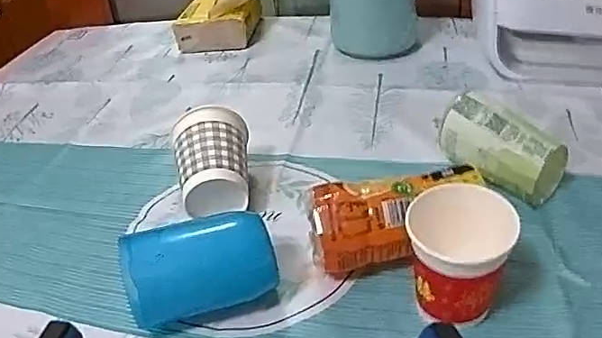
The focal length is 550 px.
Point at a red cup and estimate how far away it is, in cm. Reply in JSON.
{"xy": [465, 230], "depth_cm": 31.4}
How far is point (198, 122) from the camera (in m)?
0.465
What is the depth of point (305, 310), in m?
0.372
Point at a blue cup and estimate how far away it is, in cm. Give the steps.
Location: (214, 262)
Opposite edges: (124, 285), (272, 248)
Size in the image = √((272 - 124)² + (285 - 248)²) = 153 px
Actual size ≈ 10.0 cm
Depth = focal length · actual size / size in the image = 550 · 10.0 / 153 = 35.9 cm
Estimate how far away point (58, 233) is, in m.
0.477
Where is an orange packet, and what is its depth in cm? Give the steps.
Location: (355, 217)
Opposite edges: (394, 177), (404, 258)
Size in the image = √((404 - 394)² + (258 - 177)²) = 82 px
Actual size ≈ 5.6 cm
Depth = focal length · actual size / size in the image = 550 · 5.6 / 82 = 37.6 cm
